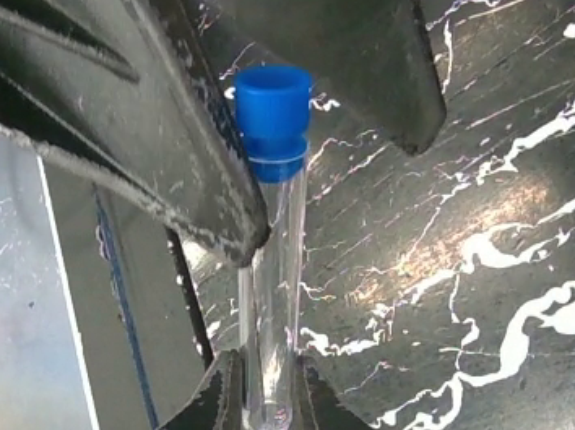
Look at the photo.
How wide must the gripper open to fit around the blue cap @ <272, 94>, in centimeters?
1.1
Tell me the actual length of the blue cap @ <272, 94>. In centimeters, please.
1.9
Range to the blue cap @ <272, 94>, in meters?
0.100
